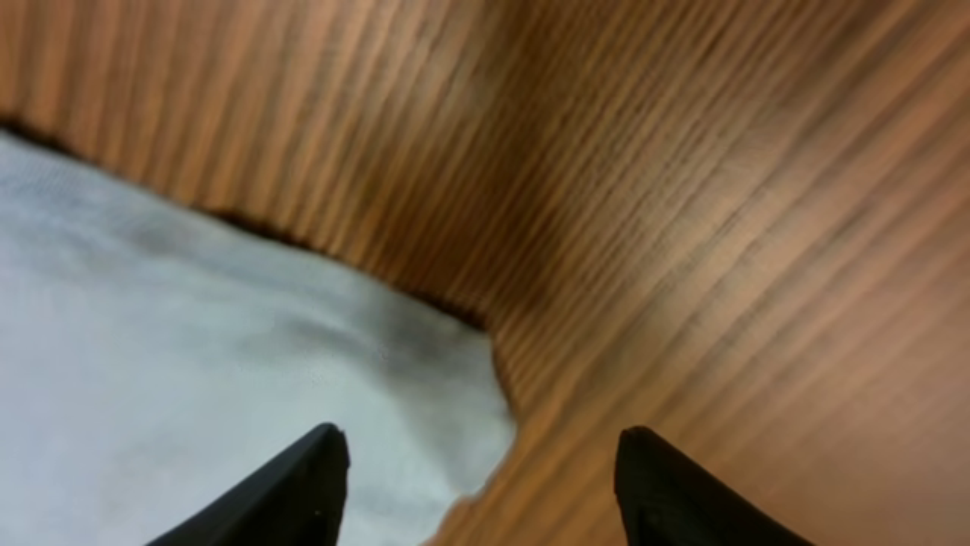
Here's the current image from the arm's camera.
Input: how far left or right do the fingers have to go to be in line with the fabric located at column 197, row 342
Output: 7.7 centimetres left.
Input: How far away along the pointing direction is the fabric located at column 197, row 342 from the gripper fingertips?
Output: 4.0 centimetres.
